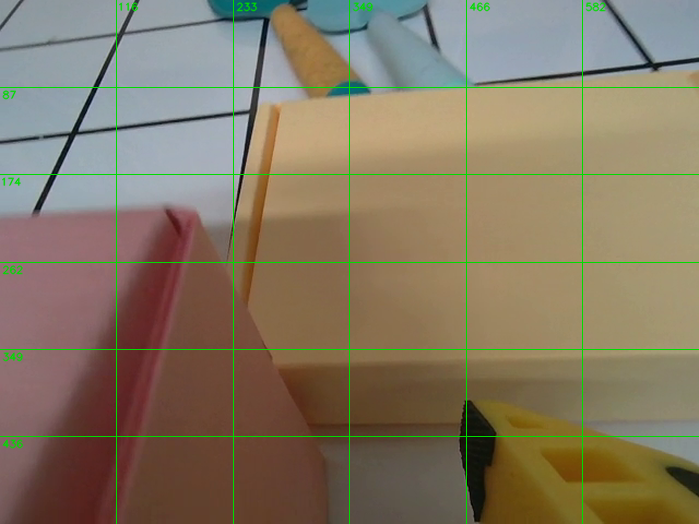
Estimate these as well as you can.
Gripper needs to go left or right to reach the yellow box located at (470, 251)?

Right

